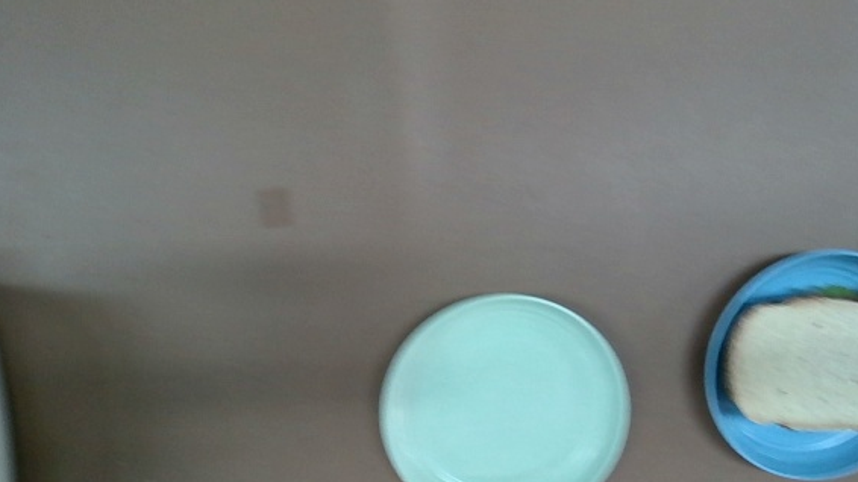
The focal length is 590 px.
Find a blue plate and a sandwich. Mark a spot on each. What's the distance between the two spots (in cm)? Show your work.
Blue plate: at (793, 450), depth ≈ 50.9 cm
Sandwich: at (825, 364), depth ≈ 46.0 cm
Difference in the image plane ≈ 8.1 cm
Depth difference = 50.9 − 46.0 = 4.9 cm
Total distance = √(difference in the image plane² + depth difference²) = √(8.1² + 4.9²) = 9.5 cm
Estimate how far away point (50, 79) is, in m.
0.436
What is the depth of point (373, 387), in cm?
49.0
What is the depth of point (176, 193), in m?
0.455
